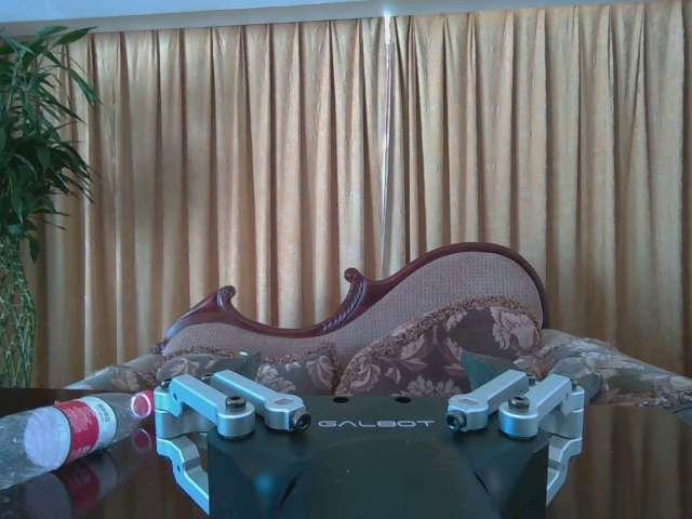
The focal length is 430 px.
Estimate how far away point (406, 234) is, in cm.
234.1
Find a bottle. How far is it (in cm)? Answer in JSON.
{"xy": [41, 438], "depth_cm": 40.1}
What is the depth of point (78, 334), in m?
2.511
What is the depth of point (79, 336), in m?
2.510
